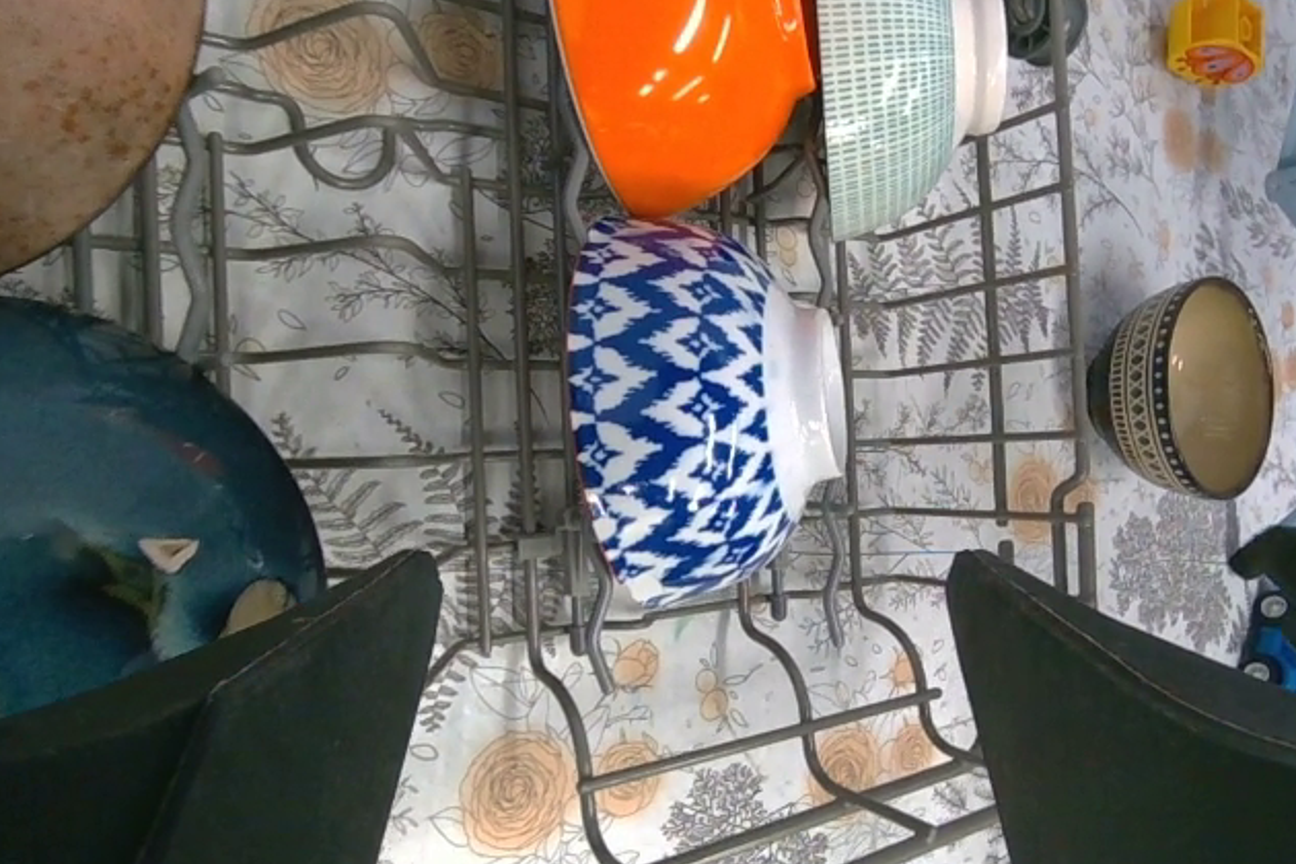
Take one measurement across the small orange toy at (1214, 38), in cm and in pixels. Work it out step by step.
True size ≈ 5.4 cm
Edges: (1167, 38), (1262, 38)
Size in pixels = 1262 − 1167 = 95 px
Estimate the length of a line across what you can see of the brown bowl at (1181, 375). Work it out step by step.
True size ≈ 9.8 cm
Edges: (1180, 286), (1180, 490)
Size in pixels = 490 − 286 = 204 px
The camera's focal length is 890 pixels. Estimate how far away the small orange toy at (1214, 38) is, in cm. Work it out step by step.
Depth = focal length × true size / size in pixels = 890 × 5.4 / 95 = 50.6 cm
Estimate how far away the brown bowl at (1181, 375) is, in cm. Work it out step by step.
Depth = focal length × true size / size in pixels = 890 × 9.8 / 204 = 42.8 cm
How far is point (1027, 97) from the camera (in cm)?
45.4
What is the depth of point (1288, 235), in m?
0.627
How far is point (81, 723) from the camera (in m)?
0.073
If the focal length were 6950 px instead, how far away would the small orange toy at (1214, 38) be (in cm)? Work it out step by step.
Depth = focal length × true size / size in pixels = 6950 × 5.4 / 95 = 395.1 cm
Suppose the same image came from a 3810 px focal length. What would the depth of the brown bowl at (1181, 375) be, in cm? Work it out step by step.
Depth = focal length × true size / size in pixels = 3810 × 9.8 / 204 = 183.0 cm
